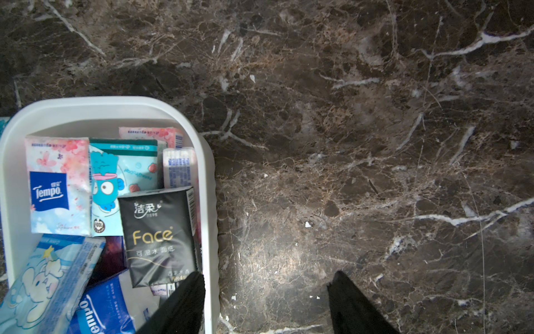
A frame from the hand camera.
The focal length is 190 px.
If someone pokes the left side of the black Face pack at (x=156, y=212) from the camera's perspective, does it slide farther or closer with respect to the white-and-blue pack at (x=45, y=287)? Farther.
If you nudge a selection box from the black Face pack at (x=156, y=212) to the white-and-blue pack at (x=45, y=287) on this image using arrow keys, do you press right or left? Left.
